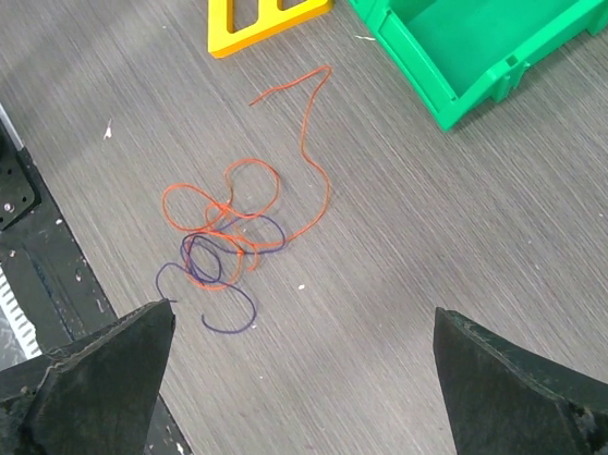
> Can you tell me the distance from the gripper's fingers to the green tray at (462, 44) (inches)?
Approx. 14.4 in
